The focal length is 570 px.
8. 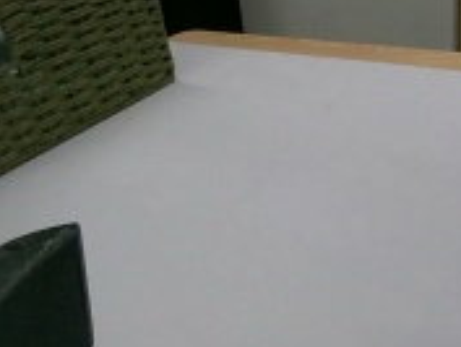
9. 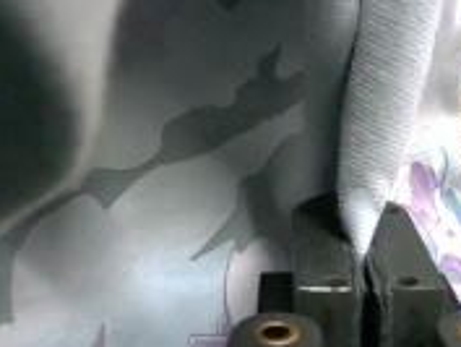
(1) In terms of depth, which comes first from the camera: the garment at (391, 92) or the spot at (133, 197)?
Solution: The garment at (391, 92)
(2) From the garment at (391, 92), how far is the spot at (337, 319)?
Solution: About 0.035 meters
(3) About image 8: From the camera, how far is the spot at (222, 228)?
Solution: About 0.332 meters
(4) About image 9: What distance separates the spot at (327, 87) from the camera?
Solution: About 0.090 meters
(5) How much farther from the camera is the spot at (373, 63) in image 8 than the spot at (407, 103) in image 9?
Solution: 0.424 meters
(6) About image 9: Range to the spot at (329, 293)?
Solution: About 0.075 meters
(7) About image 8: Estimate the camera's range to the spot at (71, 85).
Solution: About 0.482 meters
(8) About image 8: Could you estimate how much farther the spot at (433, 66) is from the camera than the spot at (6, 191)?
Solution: About 0.065 meters
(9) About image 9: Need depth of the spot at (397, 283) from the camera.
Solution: About 0.076 meters
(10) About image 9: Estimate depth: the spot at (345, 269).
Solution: About 0.080 meters
